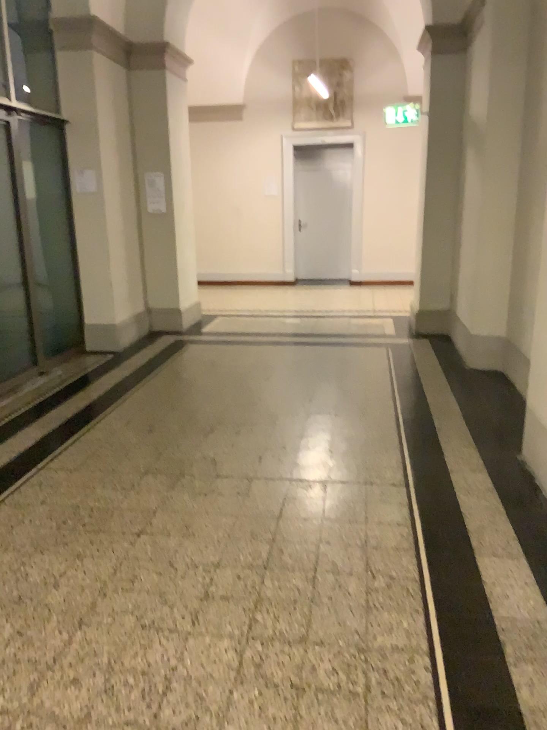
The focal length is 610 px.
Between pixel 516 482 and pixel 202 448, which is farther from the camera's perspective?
pixel 202 448

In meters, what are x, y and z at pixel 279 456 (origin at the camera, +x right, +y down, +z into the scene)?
(0.04, 0.58, 3.54)

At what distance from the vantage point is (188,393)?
4727 mm

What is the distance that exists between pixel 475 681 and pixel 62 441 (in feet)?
9.05

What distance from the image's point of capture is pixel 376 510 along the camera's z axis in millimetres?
2900

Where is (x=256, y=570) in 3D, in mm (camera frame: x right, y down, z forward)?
(-64, 857, 2449)

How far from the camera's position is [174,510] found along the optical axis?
2928mm

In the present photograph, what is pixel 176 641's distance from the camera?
6.74ft

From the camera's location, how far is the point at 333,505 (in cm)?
296

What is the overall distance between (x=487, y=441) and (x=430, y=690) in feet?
6.82

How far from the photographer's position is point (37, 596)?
2309 mm

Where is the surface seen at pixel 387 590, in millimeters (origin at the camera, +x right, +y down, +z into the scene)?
(436, 882, 2303)

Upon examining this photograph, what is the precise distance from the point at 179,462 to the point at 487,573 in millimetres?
1774

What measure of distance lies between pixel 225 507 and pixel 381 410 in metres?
1.68

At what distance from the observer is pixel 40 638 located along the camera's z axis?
2076 mm

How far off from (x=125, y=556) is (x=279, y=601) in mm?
712

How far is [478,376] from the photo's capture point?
16.4ft

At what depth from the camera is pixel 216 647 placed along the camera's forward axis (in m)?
2.03

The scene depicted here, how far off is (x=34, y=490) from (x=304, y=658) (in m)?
1.81
